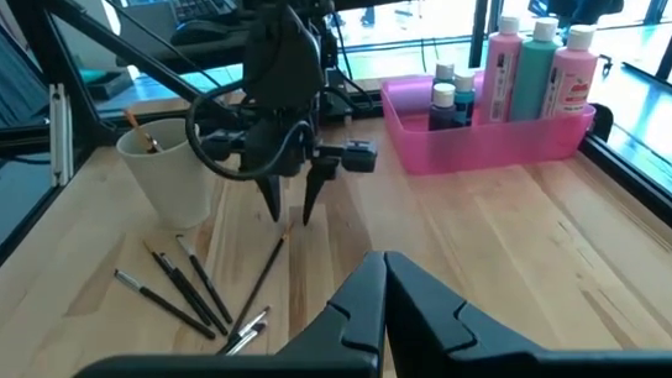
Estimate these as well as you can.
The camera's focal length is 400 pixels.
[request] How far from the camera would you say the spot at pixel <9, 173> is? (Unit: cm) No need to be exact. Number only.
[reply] 232
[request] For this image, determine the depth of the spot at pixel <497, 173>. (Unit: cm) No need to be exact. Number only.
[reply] 52
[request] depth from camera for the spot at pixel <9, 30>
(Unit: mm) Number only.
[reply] 2682
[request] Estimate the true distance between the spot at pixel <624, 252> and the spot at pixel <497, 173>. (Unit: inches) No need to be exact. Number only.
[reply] 7
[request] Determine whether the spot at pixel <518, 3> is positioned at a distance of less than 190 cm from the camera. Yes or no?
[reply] no
